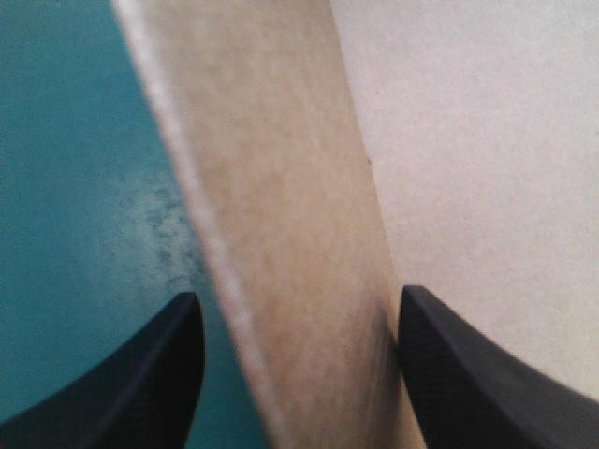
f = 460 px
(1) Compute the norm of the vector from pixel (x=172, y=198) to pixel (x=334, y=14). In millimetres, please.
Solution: ~83 mm
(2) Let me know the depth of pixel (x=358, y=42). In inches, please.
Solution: ~5.7 in
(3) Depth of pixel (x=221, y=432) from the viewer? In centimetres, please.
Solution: ~18.5 cm
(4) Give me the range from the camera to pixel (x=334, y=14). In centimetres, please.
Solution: ~14.3 cm
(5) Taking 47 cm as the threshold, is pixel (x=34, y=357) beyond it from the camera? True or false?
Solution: false
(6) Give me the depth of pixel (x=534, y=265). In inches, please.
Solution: ~6.0 in
